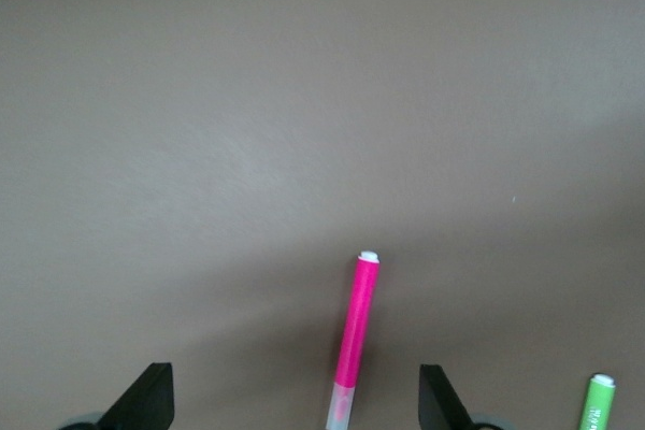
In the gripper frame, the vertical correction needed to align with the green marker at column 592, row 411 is 4 inches down.
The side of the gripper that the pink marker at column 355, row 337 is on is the right.
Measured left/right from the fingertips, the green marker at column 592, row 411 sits 9 inches right.
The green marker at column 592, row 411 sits 13 inches from the camera.
